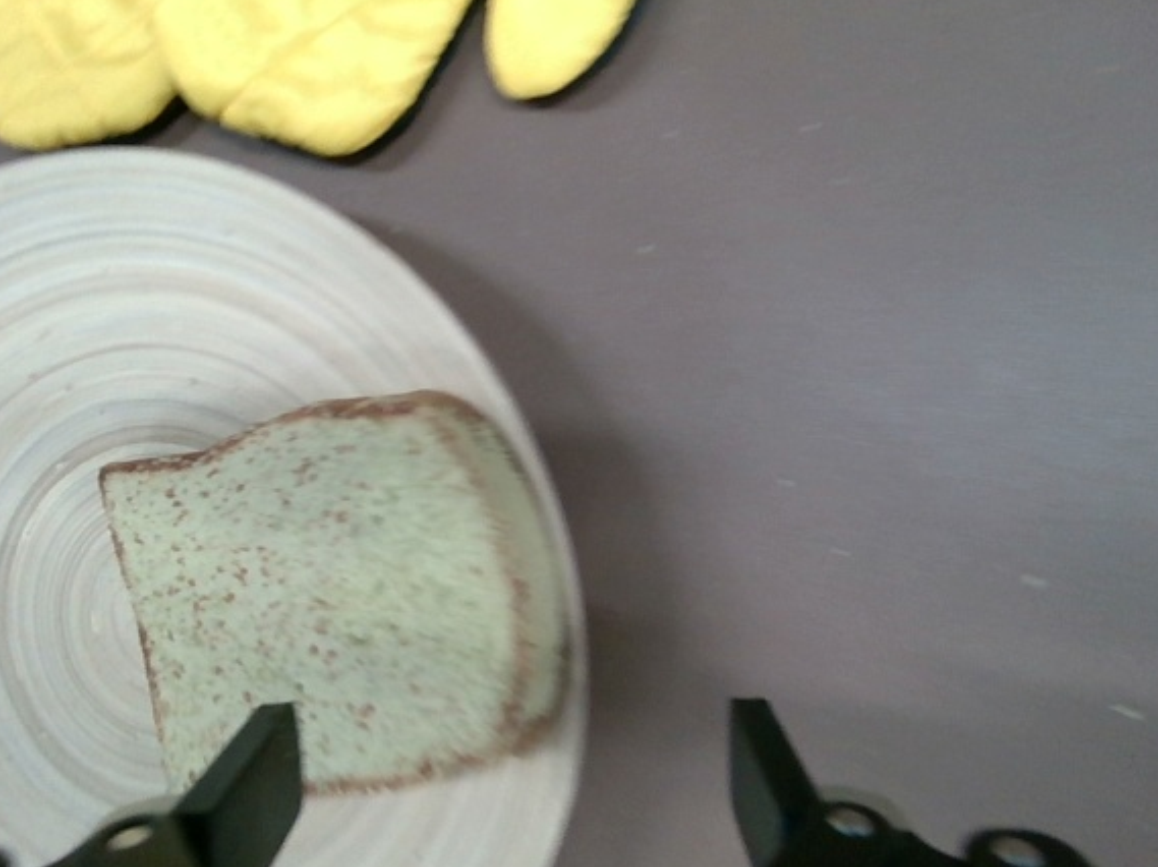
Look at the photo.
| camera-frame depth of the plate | 24.5 centimetres. |
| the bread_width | 11.8 centimetres. |
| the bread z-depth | 20.6 centimetres. |
